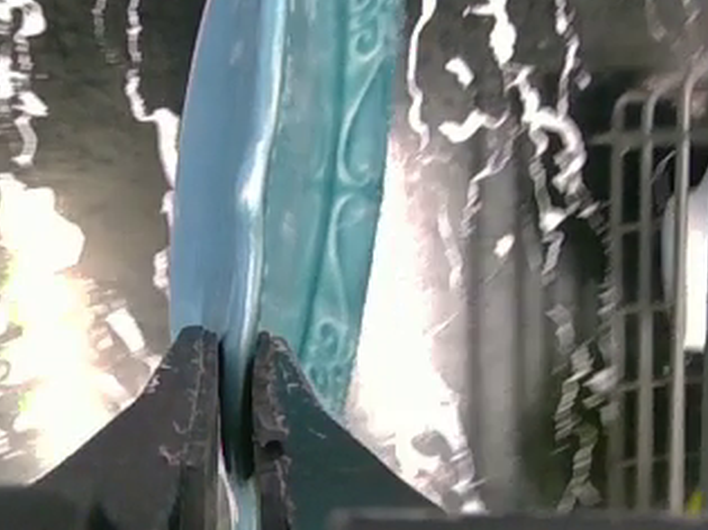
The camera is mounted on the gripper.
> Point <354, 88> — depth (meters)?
approx. 0.157 m
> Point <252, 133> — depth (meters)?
approx. 0.123 m
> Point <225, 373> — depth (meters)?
approx. 0.125 m
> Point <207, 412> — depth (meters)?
approx. 0.108 m
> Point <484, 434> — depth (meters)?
approx. 0.356 m
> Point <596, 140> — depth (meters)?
approx. 0.343 m
